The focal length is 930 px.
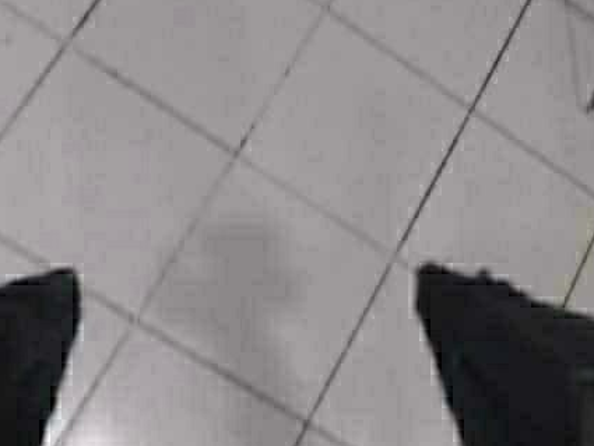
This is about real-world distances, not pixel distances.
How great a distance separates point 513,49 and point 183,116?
54.9cm

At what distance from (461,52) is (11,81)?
2.228 feet

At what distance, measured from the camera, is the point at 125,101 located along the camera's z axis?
4.171ft

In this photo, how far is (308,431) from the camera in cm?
126.6

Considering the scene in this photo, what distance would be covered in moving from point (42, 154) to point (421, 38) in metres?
0.601

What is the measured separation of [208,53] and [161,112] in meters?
0.115

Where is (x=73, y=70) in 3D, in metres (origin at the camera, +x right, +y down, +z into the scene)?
(-0.304, -0.207, 1.256)

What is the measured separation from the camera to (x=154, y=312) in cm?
123.0

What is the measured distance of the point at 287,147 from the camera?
133.4 centimetres

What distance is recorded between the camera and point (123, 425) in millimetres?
1192

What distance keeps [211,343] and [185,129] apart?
0.300m

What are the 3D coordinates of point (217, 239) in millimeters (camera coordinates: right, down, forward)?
(-110, 23, 1275)

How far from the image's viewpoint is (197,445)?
1.217 metres

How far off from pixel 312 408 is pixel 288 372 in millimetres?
60

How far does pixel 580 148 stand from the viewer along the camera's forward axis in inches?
58.84

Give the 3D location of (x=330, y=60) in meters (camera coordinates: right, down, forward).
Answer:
(0.049, -0.240, 1.381)

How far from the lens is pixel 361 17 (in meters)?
1.413

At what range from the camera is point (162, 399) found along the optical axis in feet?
3.980
